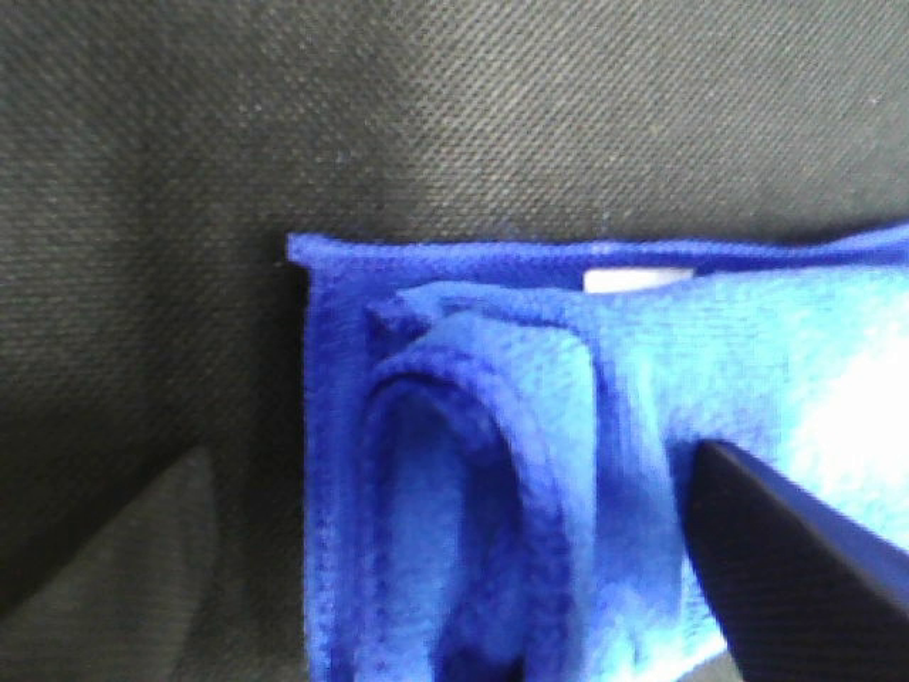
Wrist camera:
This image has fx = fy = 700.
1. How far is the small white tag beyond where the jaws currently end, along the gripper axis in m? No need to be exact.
0.03 m
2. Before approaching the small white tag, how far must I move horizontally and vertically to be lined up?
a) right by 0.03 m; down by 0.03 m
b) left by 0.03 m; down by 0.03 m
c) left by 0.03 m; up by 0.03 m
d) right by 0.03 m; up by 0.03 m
d)
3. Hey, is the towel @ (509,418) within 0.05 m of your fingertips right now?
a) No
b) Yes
b)
